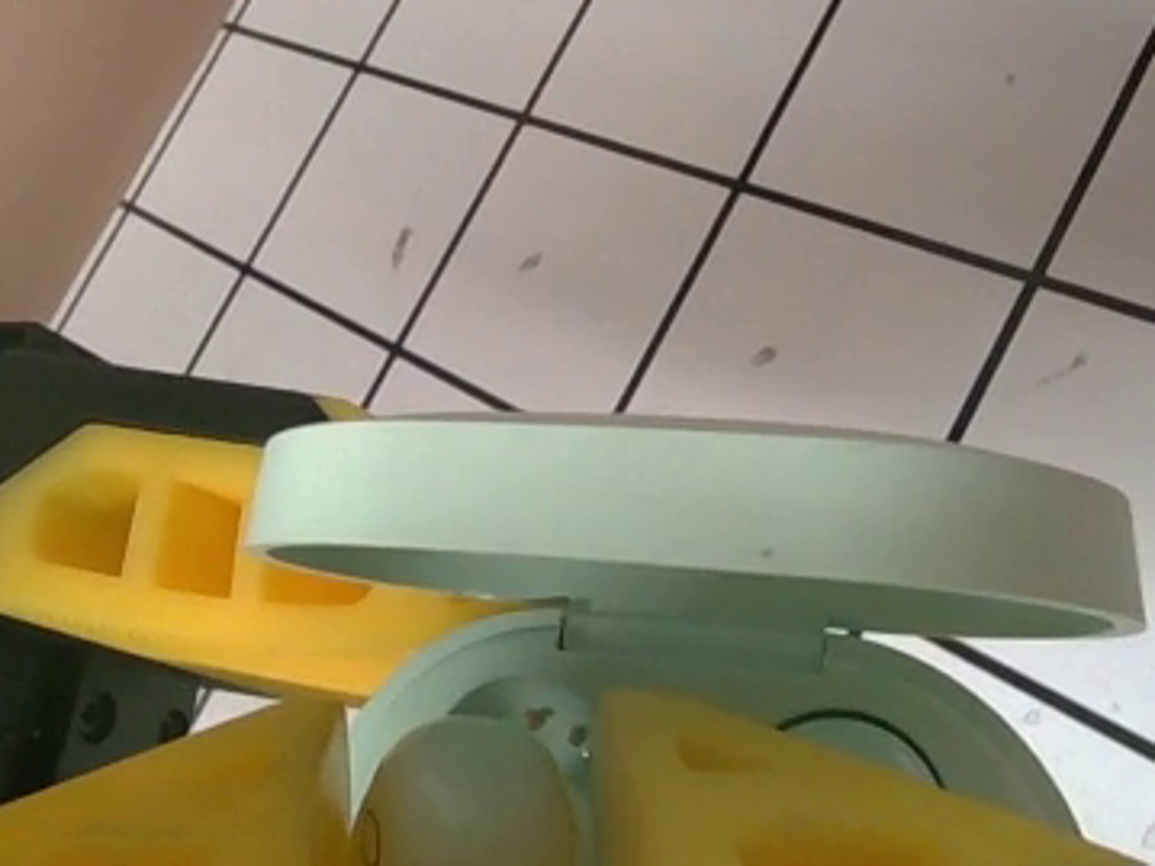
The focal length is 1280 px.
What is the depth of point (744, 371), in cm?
39.1
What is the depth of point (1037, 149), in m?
0.363
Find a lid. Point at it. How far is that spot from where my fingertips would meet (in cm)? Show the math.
Where the fingertips would meet: pixel (477, 762), depth ≈ 9.3 cm
Lid: pixel (661, 519), depth ≈ 7.4 cm
Forward = object depth − fingertip depth = 7.4 − 9.3 = -1.9 cm
Right of the fingertips ≈ 1.0 cm
Down from the fingertips ≈ -2.1 cm
Total distance = √(forward² + right² + down²) = √((-1.9)² + 1.0² + (-2.1)²) = 3.0 cm
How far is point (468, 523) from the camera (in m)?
0.079
